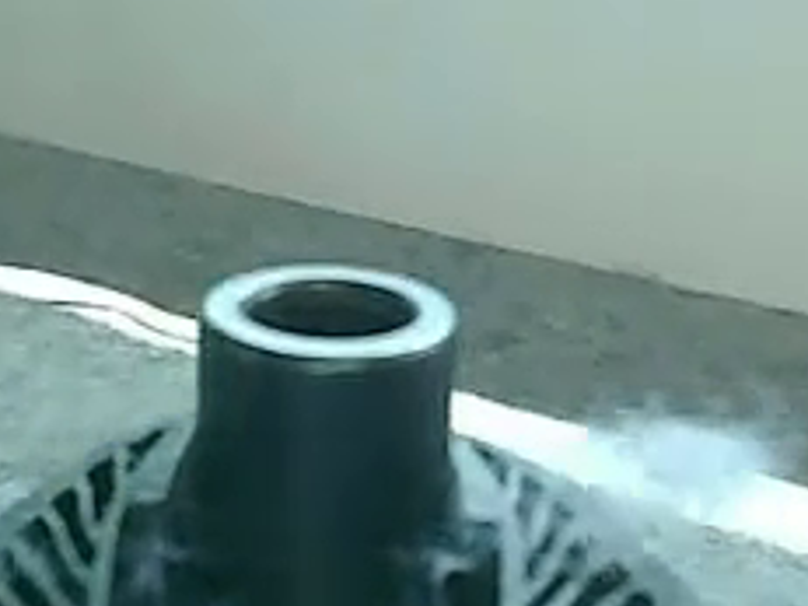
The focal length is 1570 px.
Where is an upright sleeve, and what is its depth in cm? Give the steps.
Position in the image: (320, 551)
Opposite edges: (164, 509), (495, 569)
Size in pixels = sqrt((495 - 164)**2 + (569 - 509)**2) = 336 px
Physical size ~ 2.3 cm
Depth = focal length * physical size / size in pixels = 1570 * 2.3 / 336 = 10.7 cm
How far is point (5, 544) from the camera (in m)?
0.102
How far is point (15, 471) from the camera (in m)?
0.414
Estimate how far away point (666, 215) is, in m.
0.521
